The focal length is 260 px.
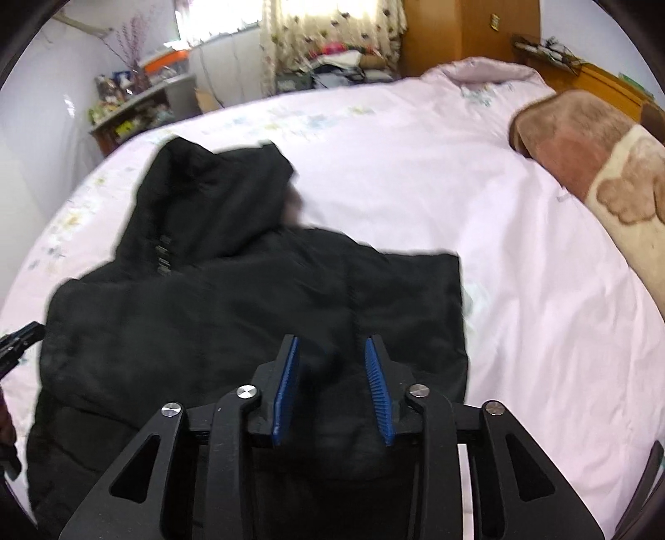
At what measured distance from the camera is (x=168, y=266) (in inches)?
9.59

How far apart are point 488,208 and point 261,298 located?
0.313m

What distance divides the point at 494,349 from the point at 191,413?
22.1cm

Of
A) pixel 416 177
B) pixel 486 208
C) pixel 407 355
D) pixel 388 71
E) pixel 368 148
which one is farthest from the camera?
pixel 388 71

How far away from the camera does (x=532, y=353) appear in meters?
0.174

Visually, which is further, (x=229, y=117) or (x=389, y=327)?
(x=229, y=117)

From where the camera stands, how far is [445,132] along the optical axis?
45.8 cm

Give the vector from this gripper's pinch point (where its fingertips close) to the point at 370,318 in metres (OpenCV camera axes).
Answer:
(0.024, -0.012, 0.026)

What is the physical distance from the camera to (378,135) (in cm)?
45.3

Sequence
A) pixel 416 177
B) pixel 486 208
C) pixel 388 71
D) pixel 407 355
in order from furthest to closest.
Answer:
pixel 388 71, pixel 416 177, pixel 486 208, pixel 407 355

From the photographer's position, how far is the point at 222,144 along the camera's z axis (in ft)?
1.712

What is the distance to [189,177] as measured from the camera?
355 mm

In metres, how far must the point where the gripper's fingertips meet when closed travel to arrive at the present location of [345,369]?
0.018

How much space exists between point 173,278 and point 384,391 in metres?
0.158

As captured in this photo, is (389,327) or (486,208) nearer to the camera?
(389,327)

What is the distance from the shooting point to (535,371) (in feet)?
0.535

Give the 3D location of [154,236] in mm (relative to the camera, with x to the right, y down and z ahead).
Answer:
(-218, -53, 261)

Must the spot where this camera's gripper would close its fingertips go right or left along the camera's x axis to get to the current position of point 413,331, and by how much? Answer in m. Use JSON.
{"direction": "right", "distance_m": 0.050}

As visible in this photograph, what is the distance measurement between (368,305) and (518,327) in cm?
15.5

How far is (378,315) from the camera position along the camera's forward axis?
157mm

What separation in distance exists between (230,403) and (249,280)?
0.337ft

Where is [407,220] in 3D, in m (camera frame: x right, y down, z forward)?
(0.092, -0.070, 0.292)

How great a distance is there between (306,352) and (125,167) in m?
0.871

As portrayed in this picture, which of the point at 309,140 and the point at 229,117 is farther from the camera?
the point at 229,117

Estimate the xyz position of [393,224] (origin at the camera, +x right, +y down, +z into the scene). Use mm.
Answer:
(74, -63, 289)

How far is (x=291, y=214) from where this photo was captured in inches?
12.50

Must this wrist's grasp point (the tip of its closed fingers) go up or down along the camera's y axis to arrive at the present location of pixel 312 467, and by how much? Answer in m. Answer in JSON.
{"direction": "down", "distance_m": 0.060}
